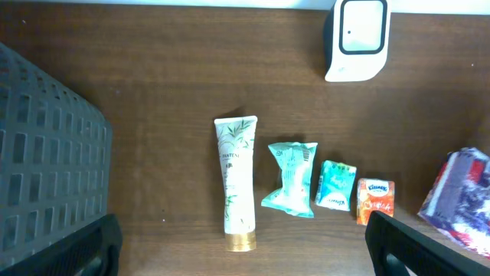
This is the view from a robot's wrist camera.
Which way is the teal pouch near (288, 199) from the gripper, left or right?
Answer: right
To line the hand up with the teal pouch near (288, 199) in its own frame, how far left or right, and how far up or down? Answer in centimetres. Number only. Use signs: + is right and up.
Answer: (6.5, -18.1)
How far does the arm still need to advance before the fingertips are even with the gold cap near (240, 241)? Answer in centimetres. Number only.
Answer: 19.9
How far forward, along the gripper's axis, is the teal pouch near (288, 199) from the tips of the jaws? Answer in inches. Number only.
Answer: 9.1
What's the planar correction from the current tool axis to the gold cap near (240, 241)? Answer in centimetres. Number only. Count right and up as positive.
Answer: (-0.7, -23.5)
